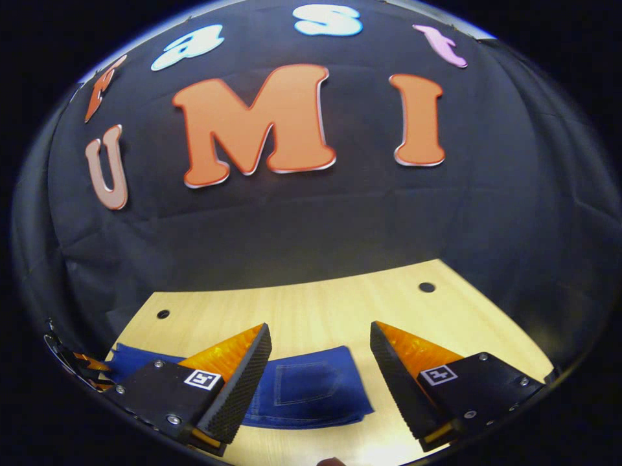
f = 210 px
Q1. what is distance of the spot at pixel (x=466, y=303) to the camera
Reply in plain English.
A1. The camera is 37.6 cm from the spot at pixel (x=466, y=303).

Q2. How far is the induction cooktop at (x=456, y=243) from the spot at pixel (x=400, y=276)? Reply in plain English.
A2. The camera can't see the induction cooktop from here.

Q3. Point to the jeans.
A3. (x=306, y=388)

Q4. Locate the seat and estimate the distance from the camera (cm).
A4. The camera can't see the seat from here.

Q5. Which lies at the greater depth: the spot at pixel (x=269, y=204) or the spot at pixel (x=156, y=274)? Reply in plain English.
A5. The spot at pixel (x=156, y=274) lies farther out.

